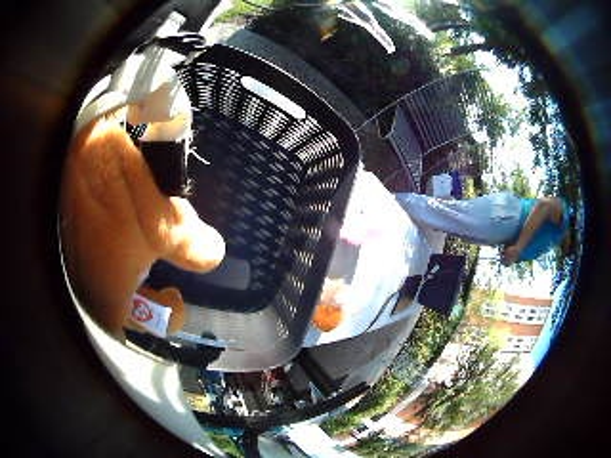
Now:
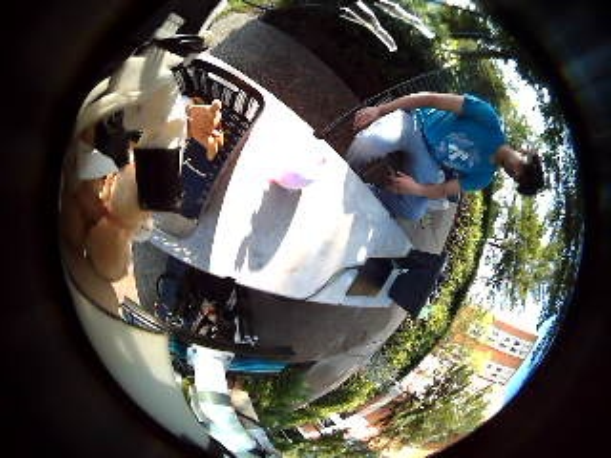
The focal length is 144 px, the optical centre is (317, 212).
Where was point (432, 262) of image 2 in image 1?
[457, 263]
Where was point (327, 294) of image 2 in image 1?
[378, 321]
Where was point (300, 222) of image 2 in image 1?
[363, 268]
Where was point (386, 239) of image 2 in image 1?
[418, 254]
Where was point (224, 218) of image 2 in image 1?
hidden
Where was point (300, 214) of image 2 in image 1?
[363, 261]
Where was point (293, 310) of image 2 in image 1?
hidden
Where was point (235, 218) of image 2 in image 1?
hidden
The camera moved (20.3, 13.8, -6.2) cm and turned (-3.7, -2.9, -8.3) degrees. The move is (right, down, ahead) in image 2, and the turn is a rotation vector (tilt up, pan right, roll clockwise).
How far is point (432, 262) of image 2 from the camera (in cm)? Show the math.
In image 1: (457, 263)
Lens distortion: too large to triangulate
Depth ≈ 80.4 cm
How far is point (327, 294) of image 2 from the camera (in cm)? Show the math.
In image 1: (378, 321)
Lens distortion: too large to triangulate
Depth ≈ 65.3 cm
